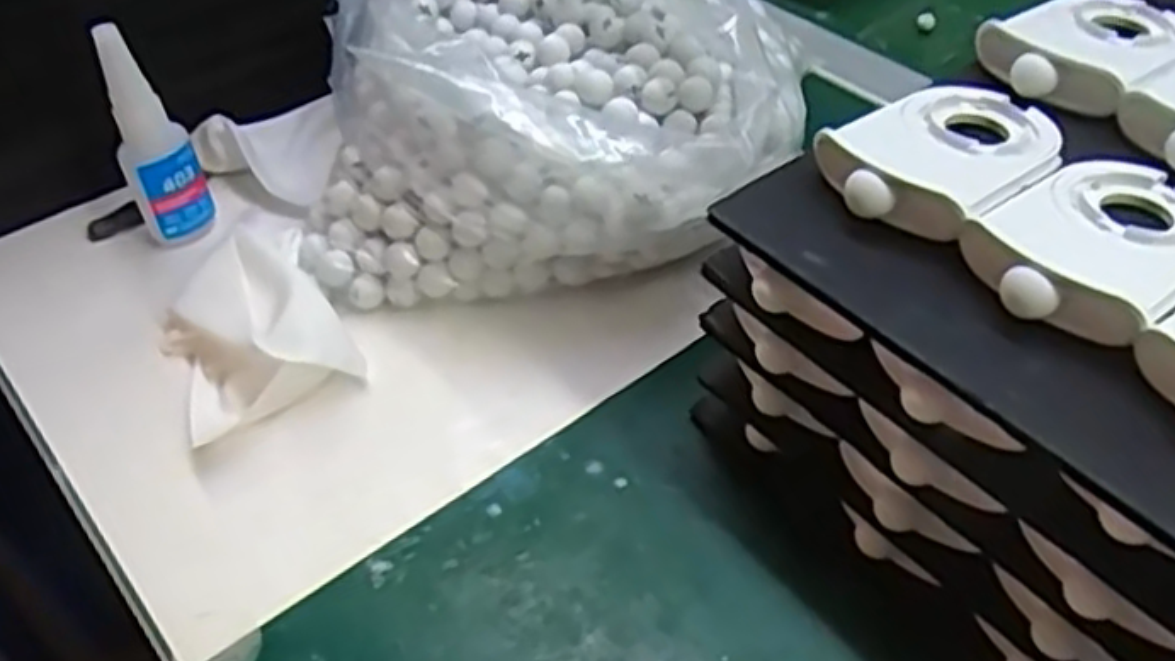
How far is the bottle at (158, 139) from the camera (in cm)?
47.3
